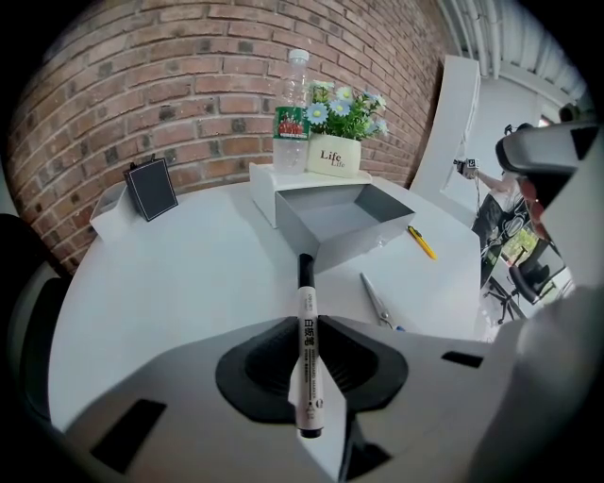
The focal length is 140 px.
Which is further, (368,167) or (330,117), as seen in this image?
(368,167)

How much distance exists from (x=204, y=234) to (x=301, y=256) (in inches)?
7.17

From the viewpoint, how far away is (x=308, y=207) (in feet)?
0.891

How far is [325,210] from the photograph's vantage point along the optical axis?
0.286m

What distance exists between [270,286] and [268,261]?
38 millimetres

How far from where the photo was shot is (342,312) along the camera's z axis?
14.3cm

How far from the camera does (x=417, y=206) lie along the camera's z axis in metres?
0.449

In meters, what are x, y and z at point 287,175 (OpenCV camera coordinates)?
(-0.031, -0.123, 0.241)

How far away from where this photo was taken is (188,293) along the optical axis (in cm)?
13.3

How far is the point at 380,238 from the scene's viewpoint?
0.686 ft

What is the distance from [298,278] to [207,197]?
0.340 meters

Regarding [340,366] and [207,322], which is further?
[207,322]

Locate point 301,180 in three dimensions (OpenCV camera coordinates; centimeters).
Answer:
(-0.5, -10.6, 22.6)

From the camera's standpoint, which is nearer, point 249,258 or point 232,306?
point 232,306

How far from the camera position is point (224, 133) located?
301 mm

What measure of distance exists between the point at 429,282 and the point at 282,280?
0.756ft

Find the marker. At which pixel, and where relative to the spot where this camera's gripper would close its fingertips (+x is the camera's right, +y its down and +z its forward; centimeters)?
(306, 354), offset (-0.7, 3.1, -1.7)

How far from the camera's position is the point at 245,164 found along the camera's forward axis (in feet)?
1.280
